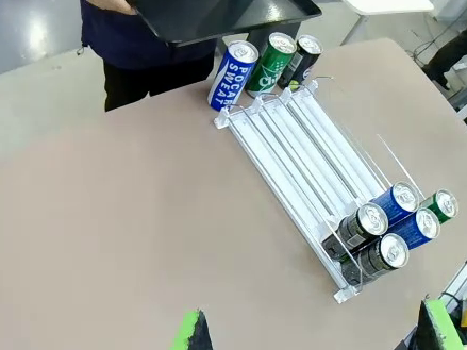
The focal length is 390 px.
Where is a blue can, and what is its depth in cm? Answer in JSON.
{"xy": [240, 55], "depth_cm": 57.8}
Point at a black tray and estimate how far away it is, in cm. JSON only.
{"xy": [192, 0], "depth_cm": 63.2}
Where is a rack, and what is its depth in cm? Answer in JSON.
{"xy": [319, 172], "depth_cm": 69.9}
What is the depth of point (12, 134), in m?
1.33
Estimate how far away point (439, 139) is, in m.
0.93
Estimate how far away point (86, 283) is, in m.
0.47
